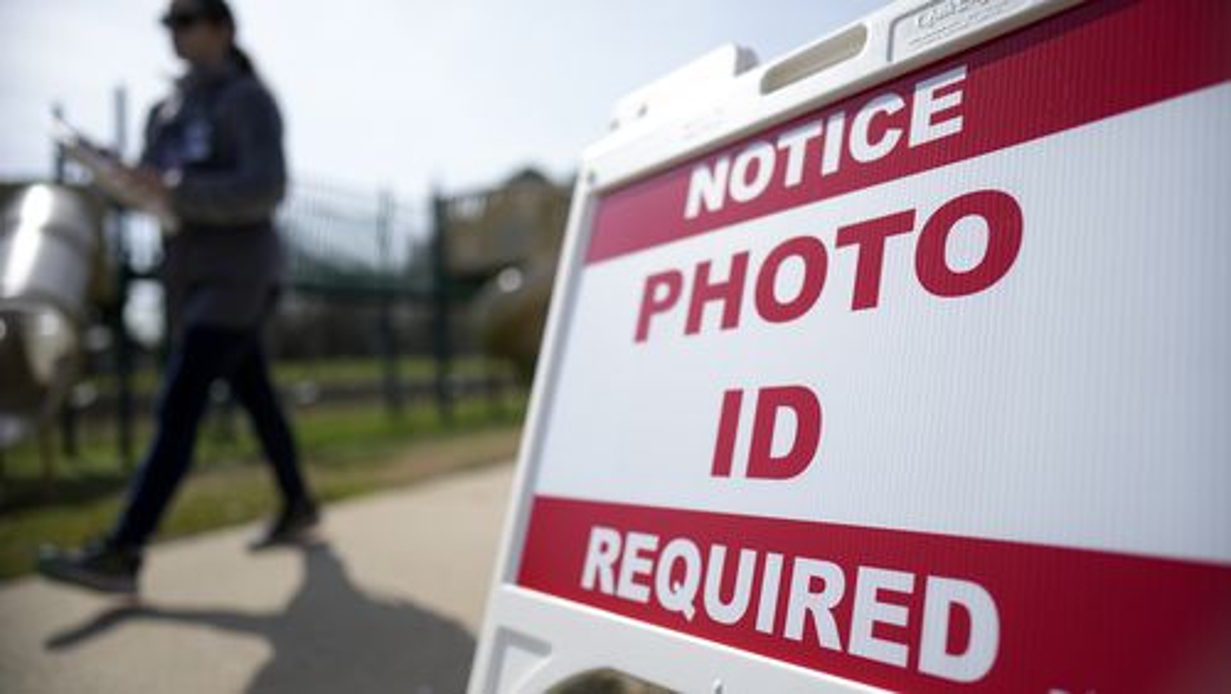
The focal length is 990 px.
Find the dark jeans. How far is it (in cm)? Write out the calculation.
Position in the image: (188, 414)
Endpoints: (126, 545), (259, 333)
Size in pixels = √((259 - 126)² + (545 - 333)²) = 250 px
Actual size ≈ 68.9 cm
Distance = focal length × actual size / size in pixels = 990 × 68.9 / 250 = 272.8 cm
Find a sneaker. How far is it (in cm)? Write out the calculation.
Position in the image: (94, 567)
Endpoints: (40, 562), (139, 569)
Size in pixels = √((139 - 40)² + (569 - 562)²) = 99 px
Actual size ≈ 25.6 cm
Distance = focal length × actual size / size in pixels = 990 × 25.6 / 99 = 256.0 cm
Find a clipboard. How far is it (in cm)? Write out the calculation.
Position in the image: (112, 173)
Endpoints: (52, 124), (178, 230)
Size in pixels = √((178 - 52)² + (230 - 124)²) = 165 px
Actual size ≈ 43.0 cm
Distance = focal length × actual size / size in pixels = 990 × 43.0 / 165 = 258.0 cm
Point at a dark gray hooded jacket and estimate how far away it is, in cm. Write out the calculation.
Position in the image: (220, 198)
Endpoints: (217, 72), (222, 326)
Size in pixels = √((222 - 217)² + (326 - 72)²) = 254 px
Actual size ≈ 72.2 cm
Distance = focal length × actual size / size in pixels = 990 × 72.2 / 254 = 281.4 cm
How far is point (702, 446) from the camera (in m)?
1.603
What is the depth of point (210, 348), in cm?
276.1
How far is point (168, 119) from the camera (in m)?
2.917
